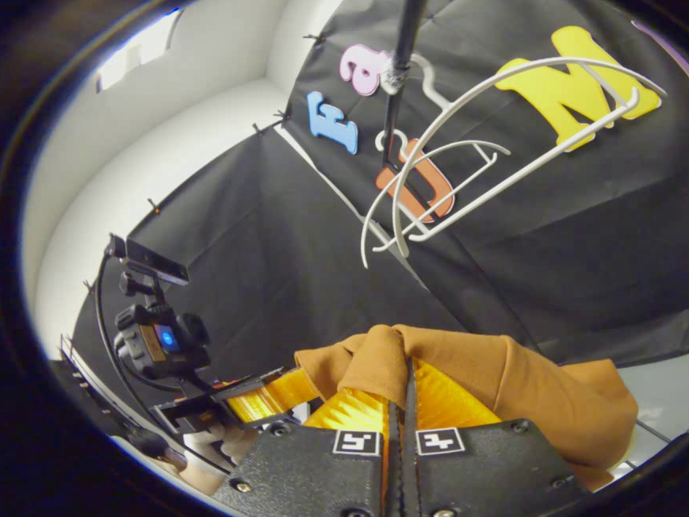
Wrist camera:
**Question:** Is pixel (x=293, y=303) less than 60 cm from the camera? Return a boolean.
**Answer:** false

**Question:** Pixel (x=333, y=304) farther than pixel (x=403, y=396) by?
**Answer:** around 99.4 cm

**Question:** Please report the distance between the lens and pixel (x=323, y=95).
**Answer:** around 85.1 cm

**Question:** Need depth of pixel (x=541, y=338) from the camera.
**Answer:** around 86.1 cm

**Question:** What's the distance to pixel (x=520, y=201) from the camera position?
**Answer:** around 57.3 cm

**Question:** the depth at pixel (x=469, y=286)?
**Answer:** around 95.4 cm

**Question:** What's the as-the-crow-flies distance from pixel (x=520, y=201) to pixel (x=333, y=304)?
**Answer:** around 85.4 cm

